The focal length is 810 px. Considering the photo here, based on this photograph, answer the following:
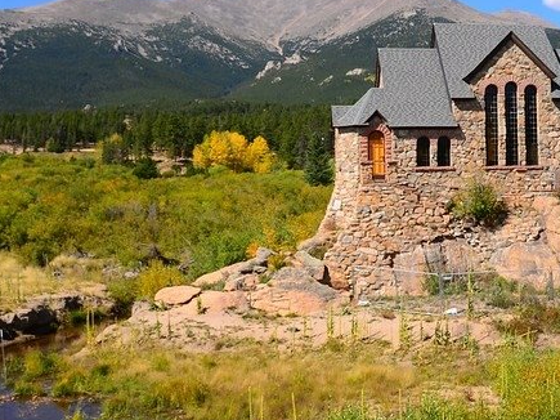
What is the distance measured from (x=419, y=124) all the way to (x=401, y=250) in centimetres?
421

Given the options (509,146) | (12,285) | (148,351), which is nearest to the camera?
(148,351)

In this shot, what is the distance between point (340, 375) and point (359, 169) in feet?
31.5

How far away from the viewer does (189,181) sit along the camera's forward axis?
5904cm

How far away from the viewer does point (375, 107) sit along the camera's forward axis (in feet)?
88.0

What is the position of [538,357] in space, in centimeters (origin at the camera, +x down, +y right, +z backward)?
(329, 578, -1792)

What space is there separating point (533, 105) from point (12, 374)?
18.5 metres

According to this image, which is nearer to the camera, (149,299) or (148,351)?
(148,351)

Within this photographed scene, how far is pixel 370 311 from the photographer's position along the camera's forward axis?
23.2 m

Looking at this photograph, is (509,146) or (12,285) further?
(12,285)

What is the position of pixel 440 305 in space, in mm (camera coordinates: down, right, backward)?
(2736, 4597, -22997)

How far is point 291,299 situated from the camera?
81.2 feet

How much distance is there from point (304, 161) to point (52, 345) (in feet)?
171

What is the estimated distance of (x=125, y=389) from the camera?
66.8ft

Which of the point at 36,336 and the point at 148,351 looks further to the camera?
the point at 36,336

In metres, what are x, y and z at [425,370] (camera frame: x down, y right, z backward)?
(3.71, 3.37, -18.71)

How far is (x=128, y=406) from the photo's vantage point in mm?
19544

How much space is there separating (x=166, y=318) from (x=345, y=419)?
37.3ft

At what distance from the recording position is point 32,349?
2612 centimetres

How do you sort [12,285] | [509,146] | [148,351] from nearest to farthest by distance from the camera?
[148,351] → [509,146] → [12,285]

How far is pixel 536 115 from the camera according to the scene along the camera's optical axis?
27.2m

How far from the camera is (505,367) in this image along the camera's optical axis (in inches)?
657

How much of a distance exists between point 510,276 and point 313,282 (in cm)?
619
